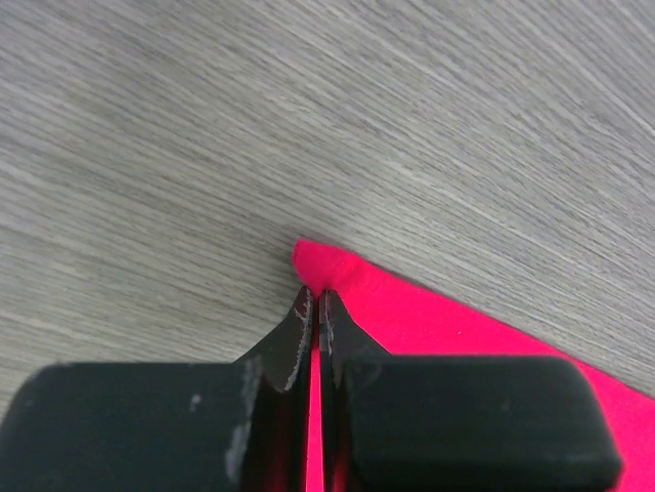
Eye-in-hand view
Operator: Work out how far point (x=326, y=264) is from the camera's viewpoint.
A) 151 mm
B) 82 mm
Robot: A)
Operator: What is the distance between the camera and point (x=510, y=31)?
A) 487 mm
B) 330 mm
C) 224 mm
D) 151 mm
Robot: D)
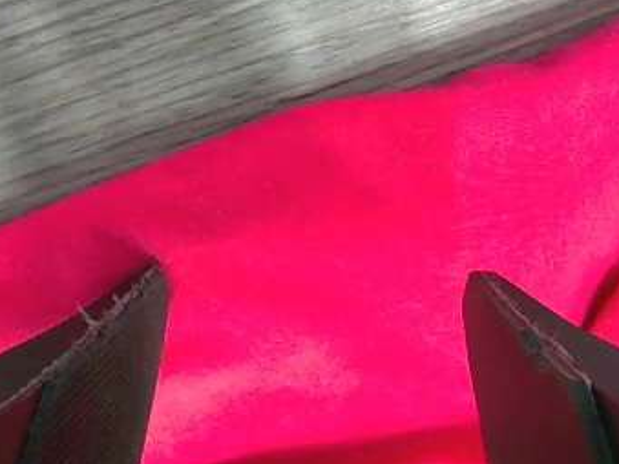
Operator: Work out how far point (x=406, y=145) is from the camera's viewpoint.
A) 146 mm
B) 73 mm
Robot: A)
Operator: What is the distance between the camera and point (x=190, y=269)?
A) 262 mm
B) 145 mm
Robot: B)
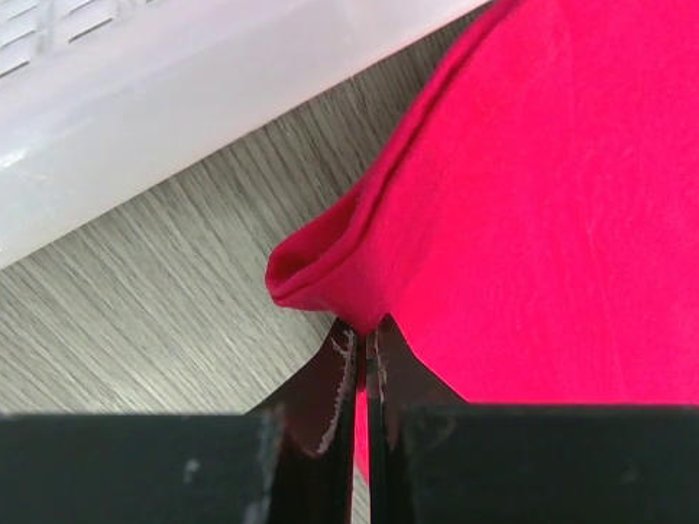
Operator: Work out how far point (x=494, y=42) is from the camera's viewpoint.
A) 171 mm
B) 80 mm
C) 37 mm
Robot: A)
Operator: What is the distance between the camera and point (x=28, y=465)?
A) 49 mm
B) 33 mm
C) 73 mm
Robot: B)
